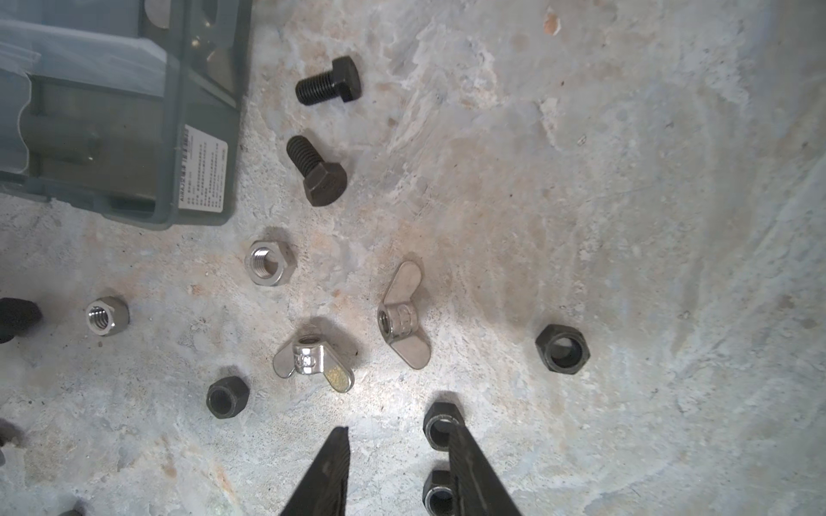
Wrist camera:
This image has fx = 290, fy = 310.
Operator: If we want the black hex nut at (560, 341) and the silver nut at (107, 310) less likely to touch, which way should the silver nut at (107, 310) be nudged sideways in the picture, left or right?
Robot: left
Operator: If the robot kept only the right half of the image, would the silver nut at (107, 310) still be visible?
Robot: no
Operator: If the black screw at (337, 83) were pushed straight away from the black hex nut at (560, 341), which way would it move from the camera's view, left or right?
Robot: left
